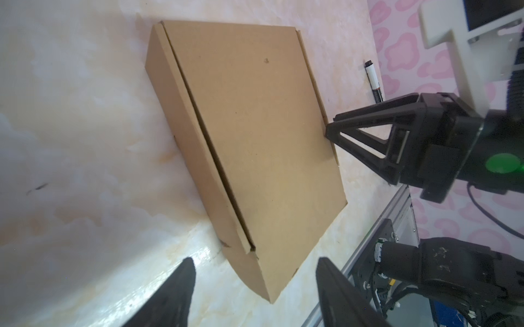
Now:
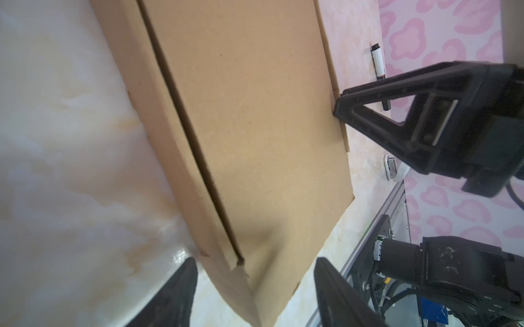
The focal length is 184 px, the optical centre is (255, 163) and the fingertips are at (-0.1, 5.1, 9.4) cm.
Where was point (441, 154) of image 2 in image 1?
[404, 170]
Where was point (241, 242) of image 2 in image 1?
[253, 235]
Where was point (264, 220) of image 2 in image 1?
[268, 220]
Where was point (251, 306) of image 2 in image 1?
[261, 281]
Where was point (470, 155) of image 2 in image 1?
[420, 171]
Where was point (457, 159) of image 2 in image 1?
[414, 174]
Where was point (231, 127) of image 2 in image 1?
[244, 159]
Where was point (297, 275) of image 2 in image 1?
[296, 262]
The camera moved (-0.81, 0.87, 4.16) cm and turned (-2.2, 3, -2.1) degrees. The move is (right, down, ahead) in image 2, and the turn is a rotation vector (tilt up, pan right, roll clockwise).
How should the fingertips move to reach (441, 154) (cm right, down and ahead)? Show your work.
Same point in image 1: (404, 170)
Lens distortion: small
With the camera's turn undone = (404, 170) rotated by (2.2, -3, 2.1) degrees = (388, 168)
Disparity in x = 388 - 441 = -53 px
Pixels from centre = 388 - 255 = 133 px
Depth = (focal length * move right - pixels from centre * move ahead) / disparity = (184 * (-0.81) - 133 * 4.16) / (-53) = (-149.04 - 553.28) / (-53) = -702.32 / (-53) = 13.3 cm
Right of the camera = (x - centre x) * depth / focal length = (441 - 255) * 13.3 / 184 = 13.4 cm
Down from the camera = (y - centre y) * depth / focal length = (154 - 163) * 13.3 / 184 = -0.7 cm
Offset = (right, down, depth) - fingertips = (13.4, -0.7, 13.3) - (-0.1, 5.1, 9.4) = (13.5, -5.8, 3.9) cm
Between the fingers? no
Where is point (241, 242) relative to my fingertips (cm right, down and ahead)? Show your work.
Same point in image 1: (253, 235)
Lens distortion: small, but non-square pixels can throw off triangulation
Depth by eye ~ 9.3 cm
Right of the camera ~ -0.7 cm
Down from the camera ~ 3.8 cm
Offset = (right, down, depth) - fingertips = (-0.7, 3.8, 9.3) - (-0.1, 5.1, 9.4) = (-0.6, -1.3, -0.1) cm
Between the fingers? maybe
